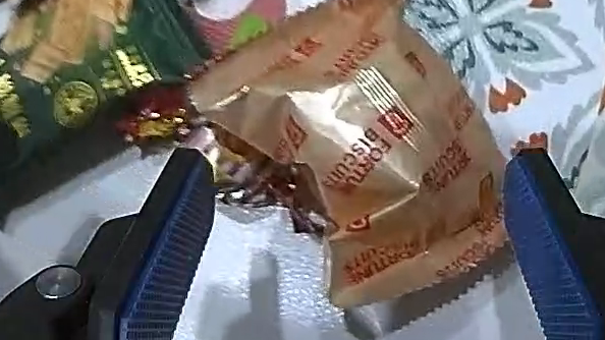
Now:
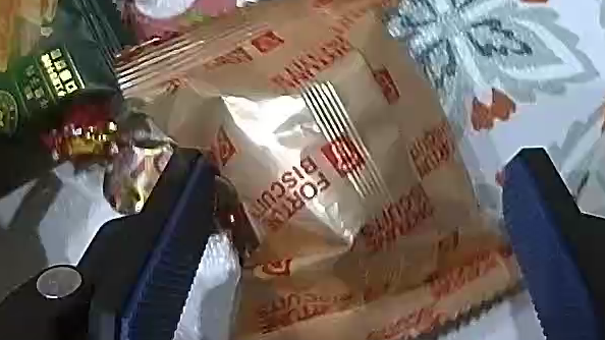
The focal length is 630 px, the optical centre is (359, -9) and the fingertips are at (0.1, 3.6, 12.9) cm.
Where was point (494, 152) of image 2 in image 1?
[509, 131]
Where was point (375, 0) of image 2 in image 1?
out of view
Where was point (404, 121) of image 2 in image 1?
[436, 87]
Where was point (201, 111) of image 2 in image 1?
[269, 105]
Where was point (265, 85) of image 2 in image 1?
[318, 79]
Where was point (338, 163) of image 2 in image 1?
[393, 128]
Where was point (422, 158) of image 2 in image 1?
[455, 113]
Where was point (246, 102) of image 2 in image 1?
[307, 93]
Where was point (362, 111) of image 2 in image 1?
[403, 84]
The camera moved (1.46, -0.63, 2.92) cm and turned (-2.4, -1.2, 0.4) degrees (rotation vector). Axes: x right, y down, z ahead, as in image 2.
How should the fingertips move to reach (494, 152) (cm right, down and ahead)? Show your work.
Match in image 1: (509, 131)
Lens distortion: small
With the camera's turn undone = (509, 131) rotated by (2.4, 1.2, -0.4) degrees = (523, 103)
Parallax in y = 103 - 152 = -49 px
Pixels from centre = 103 - (-9) = 112 px
Depth = (focal length · move down - pixels from centre · move ahead) / parallax = (630 · (-0.63) - 112 · 2.92) / (-49) = (-396.9 - 327.04) / (-49) = -723.94 / (-49) = 14.8 cm
Right of the camera ≈ 3.3 cm
Down from the camera ≈ 3.9 cm
From the fingertips = (right, down, depth) - fingertips = (3.3, 3.9, 14.8) - (0.1, 3.6, 12.9) = (3.2, 0.3, 1.9) cm
Between the fingers? no
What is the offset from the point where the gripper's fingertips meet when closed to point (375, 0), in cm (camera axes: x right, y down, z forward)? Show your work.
Match in image 1: out of view, so can't triangulate
Depth by eye ≈ 13.5 cm
Right of the camera = (x - centre x) · depth / focal length = (375 - 359) · 13.5 / 630 = 0.3 cm
Down from the camera = (y - centre y) · depth / focal length = (0 - (-9)) · 13.5 / 630 = 0.2 cm
From the fingertips = (right, down, depth) - fingertips = (0.3, 0.2, 13.5) - (0.1, 3.6, 12.9) = (0.2, -3.4, 0.6) cm
Between the fingers? no
